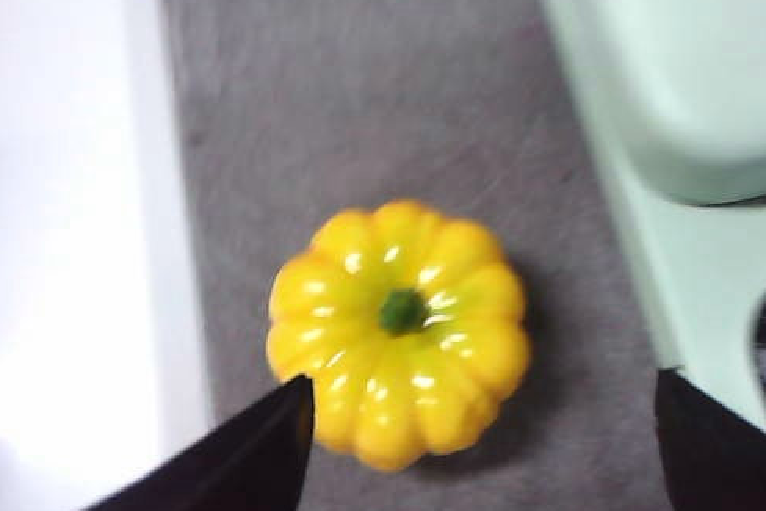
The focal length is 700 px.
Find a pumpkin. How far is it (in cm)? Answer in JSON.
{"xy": [400, 328], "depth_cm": 20.0}
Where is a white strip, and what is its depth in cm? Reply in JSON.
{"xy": [49, 213], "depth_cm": 26.4}
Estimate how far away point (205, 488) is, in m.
0.084
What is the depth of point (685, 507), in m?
0.108
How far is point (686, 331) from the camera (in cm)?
19.9
